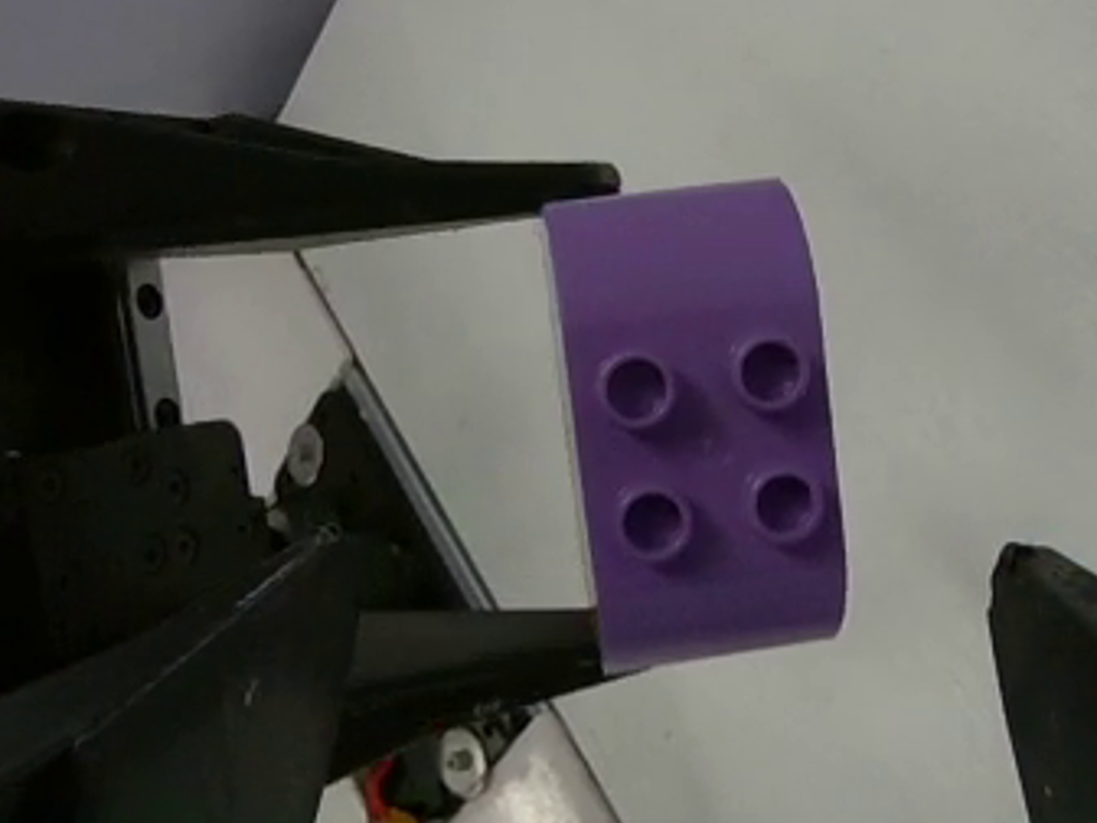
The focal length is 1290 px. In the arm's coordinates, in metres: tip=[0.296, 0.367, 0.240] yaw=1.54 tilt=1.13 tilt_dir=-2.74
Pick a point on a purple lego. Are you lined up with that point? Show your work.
Purple lego: pixel (690, 321)
Going straight down, the gripper lands at: (741, 567)
Error right in the picture ~ -0.001 m
Error up in the picture ~ 0.030 m
Picture right, in the arm's axes = (cos(yaw), sin(yaw)) = (cos(1.54), sin(1.54)) = (0.031, 1.000)
Picture up, in the arm's axes = (-sin(yaw), cos(yaw)) = (-1.000, 0.031)
Move = error right * picture right + error up * picture up = -0.001 * (0.031, 1.000) + 0.030 * (-1.000, 0.031) = (-0.030, 0.000) m
Goal = tip + move = (0.296, 0.367) + (-0.030, 0.000) = (0.266, 0.367) m
Length of the move = sqrt((-0.030)**2 + 0.000**2) = 0.030 m
Lined up (within 0.02 m)? 0.030 >= 0.02, so no
